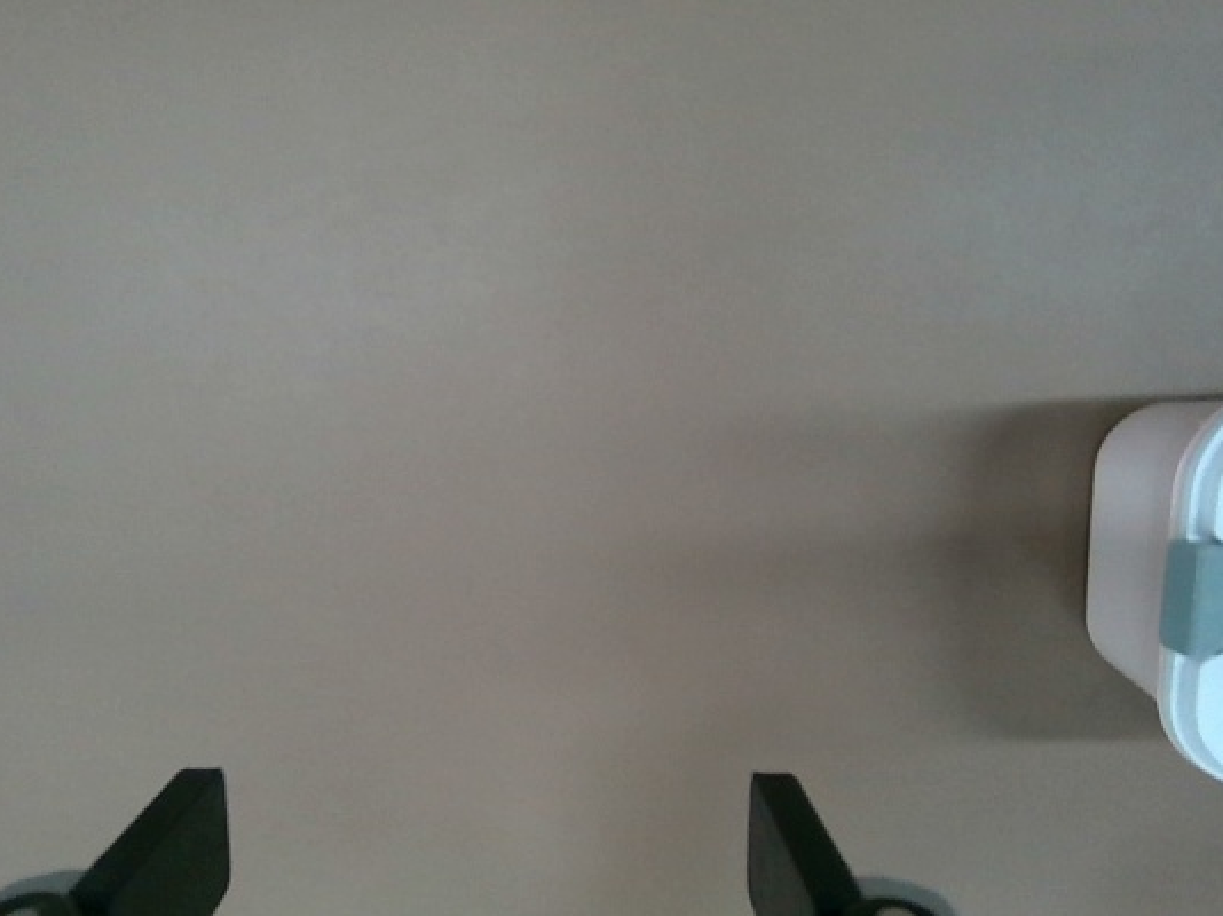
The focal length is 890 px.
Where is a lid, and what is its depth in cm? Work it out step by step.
Location: (1214, 589)
Edges: (1213, 417), (1213, 775)
Span in pixels = 775 - 417 = 358 px
True span ~ 20.9 cm
Distance = focal length * true span / span in pixels = 890 * 20.9 / 358 = 52.0 cm
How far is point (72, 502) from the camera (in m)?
0.684
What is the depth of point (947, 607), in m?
0.660
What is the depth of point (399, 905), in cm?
72.6
